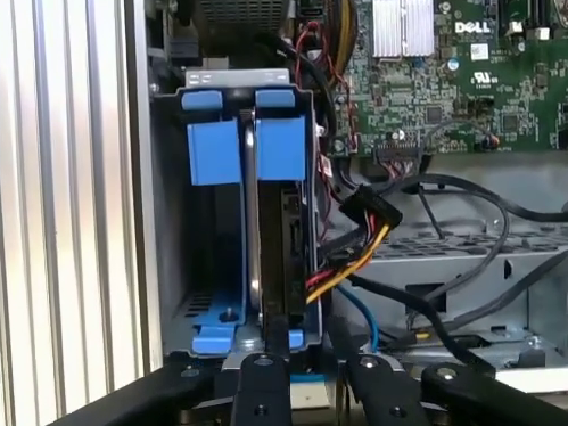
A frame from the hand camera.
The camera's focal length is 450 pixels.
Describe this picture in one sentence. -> A black gripper reaches into an open Dell computer with a green circuit board, bundles of cables and a drive bay with bright blue plastic parts.
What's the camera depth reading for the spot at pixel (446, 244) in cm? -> 30.7 centimetres
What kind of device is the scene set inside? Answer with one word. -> Computer
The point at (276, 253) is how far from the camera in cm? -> 20.3 centimetres
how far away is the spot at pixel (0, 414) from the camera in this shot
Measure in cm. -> 35.0 centimetres
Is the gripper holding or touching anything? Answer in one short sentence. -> The gripper's fingers are close to the lower end of the bay and the cables, but it isn't clear that they hold anything.
